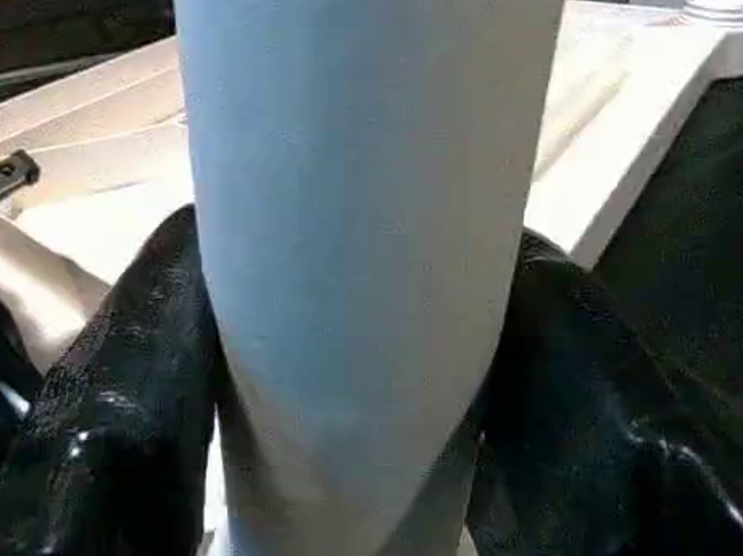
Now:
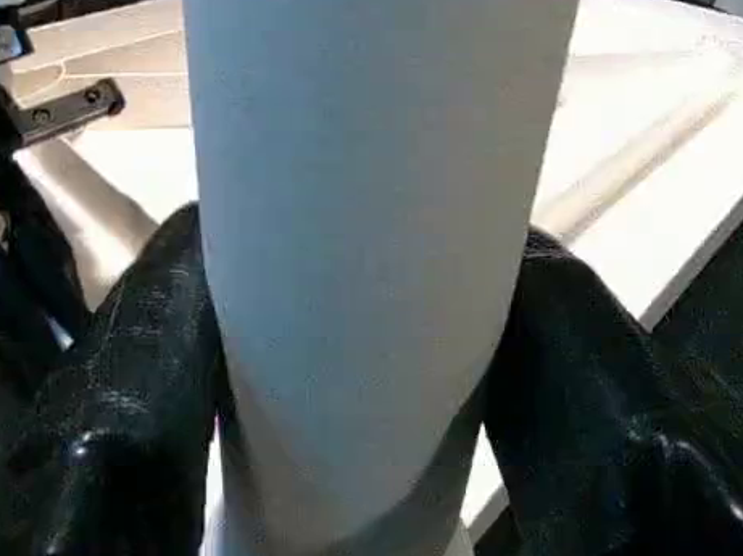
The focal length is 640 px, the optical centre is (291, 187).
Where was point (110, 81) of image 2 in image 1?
[21, 153]
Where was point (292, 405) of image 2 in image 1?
moved
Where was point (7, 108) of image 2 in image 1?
out of view
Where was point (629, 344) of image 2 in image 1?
on the gripper
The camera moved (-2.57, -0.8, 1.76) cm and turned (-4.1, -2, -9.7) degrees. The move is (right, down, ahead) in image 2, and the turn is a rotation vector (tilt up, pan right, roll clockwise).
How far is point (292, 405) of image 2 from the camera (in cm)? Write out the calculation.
Match in image 1: it moved, so can't triangulate
Estimated depth ≈ 7.7 cm
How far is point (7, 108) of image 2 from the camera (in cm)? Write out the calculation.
Match in image 1: out of view, so can't triangulate
Estimated depth ≈ 22.7 cm
